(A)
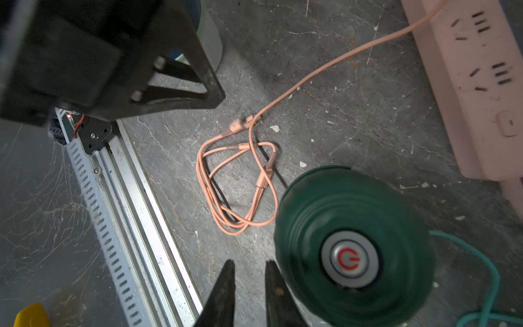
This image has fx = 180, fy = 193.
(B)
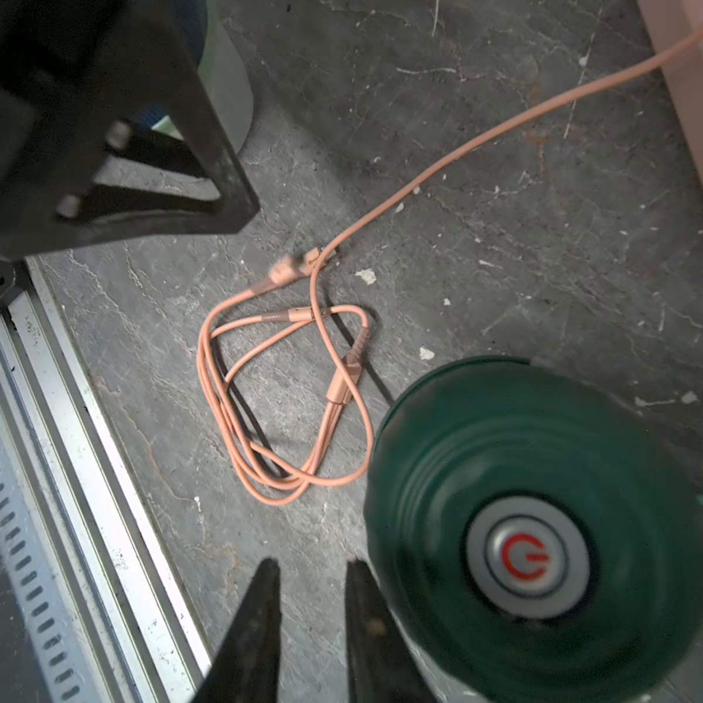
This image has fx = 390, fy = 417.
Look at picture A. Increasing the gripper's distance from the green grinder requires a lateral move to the left.
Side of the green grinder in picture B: right.
